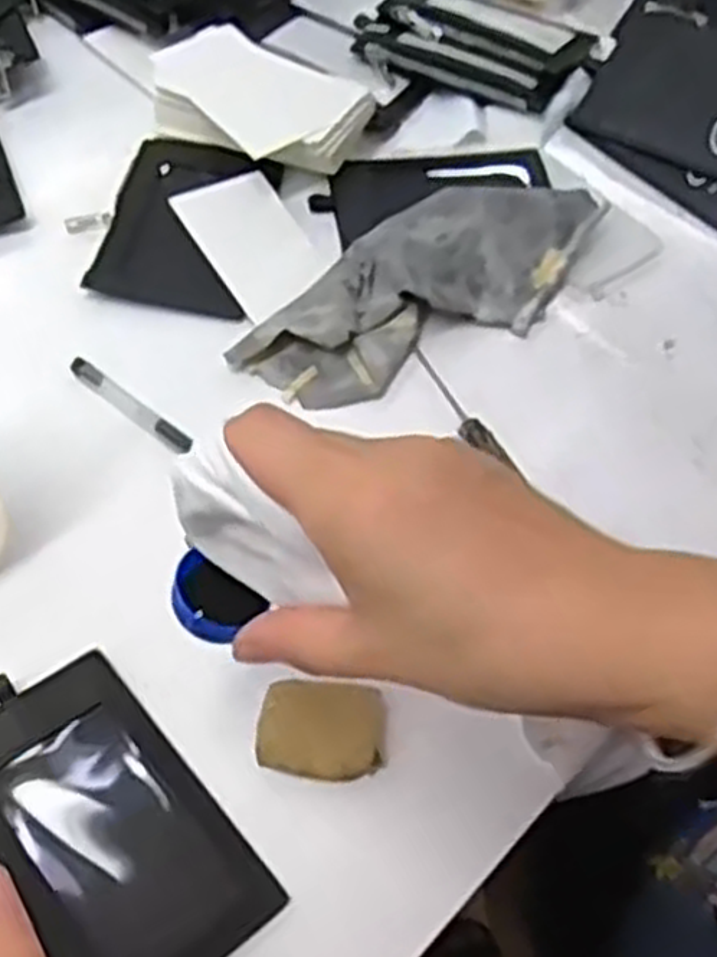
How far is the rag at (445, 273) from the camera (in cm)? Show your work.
Endpoints: (230, 366), (599, 203)
Actual span: about 18.1 cm
Span in pixels = sqrt((599 - 230)^2 + (366 - 203)^2) = 403 px
Focal length: about 1050 px
Distance = focal length * actual span / span in pixels = 1050 * 18.1 / 403 = 47.2 cm
